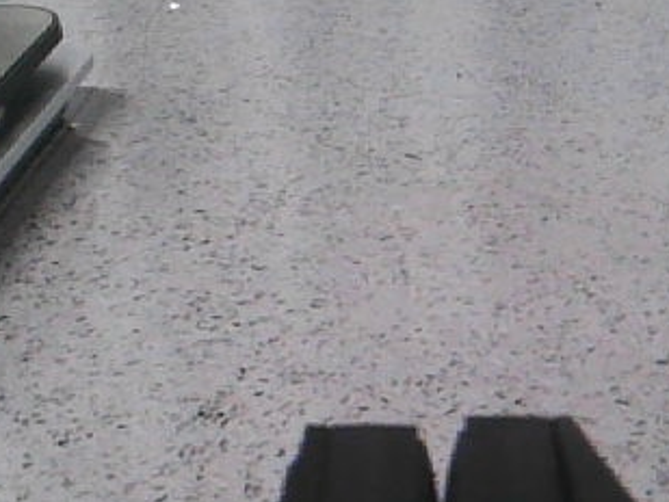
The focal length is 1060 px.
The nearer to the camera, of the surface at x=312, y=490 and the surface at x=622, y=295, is the surface at x=312, y=490.
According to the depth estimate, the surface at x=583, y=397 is 238 millimetres from the camera.
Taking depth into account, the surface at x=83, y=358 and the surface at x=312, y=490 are 179 millimetres apart.
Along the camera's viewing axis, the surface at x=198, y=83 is 414 millimetres out.
